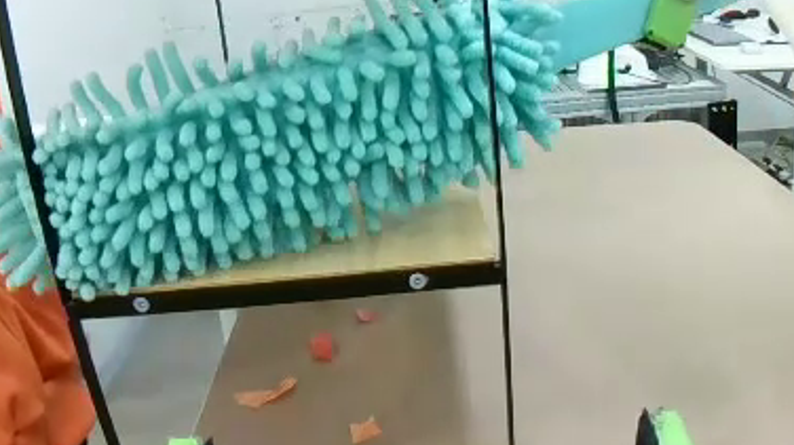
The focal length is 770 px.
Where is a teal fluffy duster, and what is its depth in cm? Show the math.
Location: (338, 129)
Opposite edges: (46, 202), (550, 58)
Span in pixels = sqrt((550 - 46)^2 + (202 - 58)^2) = 524 px
Actual span: about 23.9 cm
Distance = focal length * actual span / span in pixels = 770 * 23.9 / 524 = 35.1 cm
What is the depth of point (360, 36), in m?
0.331
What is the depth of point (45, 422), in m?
0.600
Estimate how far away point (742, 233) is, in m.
0.700
